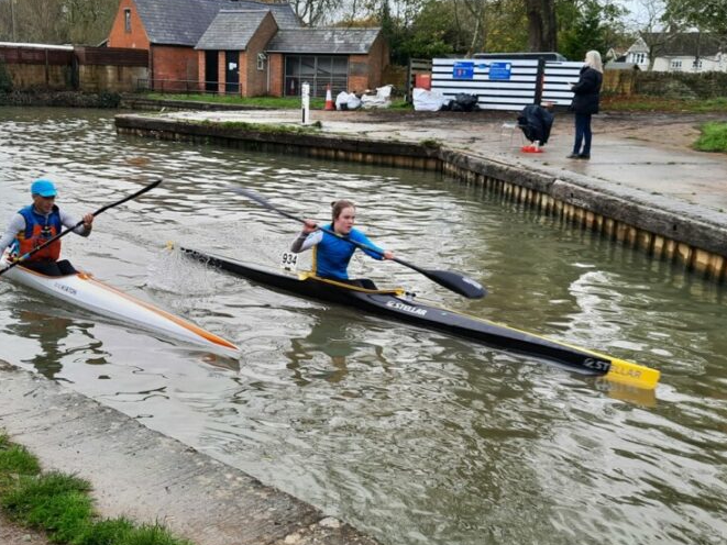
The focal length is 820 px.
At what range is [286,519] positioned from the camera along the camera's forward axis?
363 cm

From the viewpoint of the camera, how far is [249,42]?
1637 inches

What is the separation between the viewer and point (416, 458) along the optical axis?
16.9 ft

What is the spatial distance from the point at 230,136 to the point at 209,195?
27.2 ft

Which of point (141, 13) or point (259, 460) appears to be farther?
point (141, 13)

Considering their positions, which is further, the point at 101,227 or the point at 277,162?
the point at 277,162

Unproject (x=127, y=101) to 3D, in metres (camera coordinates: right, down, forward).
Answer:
(-11.36, -8.20, 39.16)

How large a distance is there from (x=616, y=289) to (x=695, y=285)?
0.98 m

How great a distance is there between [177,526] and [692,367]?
5.09m

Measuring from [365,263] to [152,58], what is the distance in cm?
3670

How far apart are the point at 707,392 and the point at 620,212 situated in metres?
5.33

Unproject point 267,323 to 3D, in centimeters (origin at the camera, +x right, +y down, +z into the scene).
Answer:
(-94, 50, 796)

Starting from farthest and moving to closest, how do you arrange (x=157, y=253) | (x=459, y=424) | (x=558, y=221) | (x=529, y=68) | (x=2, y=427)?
(x=529, y=68)
(x=558, y=221)
(x=157, y=253)
(x=459, y=424)
(x=2, y=427)

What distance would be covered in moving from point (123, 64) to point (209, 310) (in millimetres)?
37731

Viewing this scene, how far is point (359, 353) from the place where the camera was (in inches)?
284

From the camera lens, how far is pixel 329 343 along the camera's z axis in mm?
7459

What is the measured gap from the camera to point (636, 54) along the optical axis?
7349cm

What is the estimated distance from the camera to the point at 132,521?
11.4ft

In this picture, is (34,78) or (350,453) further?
(34,78)

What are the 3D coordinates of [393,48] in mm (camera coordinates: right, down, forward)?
(1484, -11410, 42352)

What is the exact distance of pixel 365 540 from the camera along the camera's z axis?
3530 mm

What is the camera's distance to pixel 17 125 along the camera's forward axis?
28737 mm

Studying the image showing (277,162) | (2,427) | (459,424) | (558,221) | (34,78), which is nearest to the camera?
(2,427)
